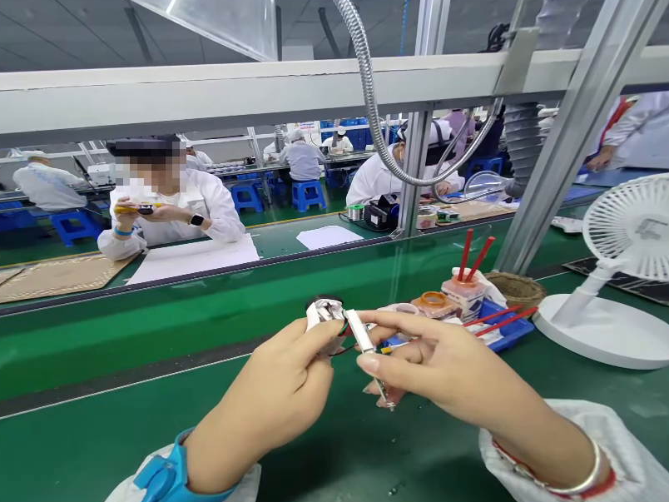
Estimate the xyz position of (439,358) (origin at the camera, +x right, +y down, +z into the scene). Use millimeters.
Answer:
(67, 91, 173)

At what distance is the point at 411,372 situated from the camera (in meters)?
0.156

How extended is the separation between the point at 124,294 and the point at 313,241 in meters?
0.585

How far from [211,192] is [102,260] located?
52.4cm

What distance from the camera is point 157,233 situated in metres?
0.937

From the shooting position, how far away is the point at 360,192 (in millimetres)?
1334

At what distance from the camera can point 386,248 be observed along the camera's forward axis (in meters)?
1.081

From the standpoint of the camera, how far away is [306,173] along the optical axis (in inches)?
139.74

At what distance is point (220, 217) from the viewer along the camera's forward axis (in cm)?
90.3

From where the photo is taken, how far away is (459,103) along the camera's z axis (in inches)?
24.97

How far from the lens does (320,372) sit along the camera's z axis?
0.177m

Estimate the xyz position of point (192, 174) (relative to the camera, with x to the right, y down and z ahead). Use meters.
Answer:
(-0.514, -0.365, 0.883)

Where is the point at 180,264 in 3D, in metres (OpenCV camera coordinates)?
(-0.483, 0.057, 0.759)

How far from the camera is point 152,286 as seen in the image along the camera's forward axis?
66.1 centimetres
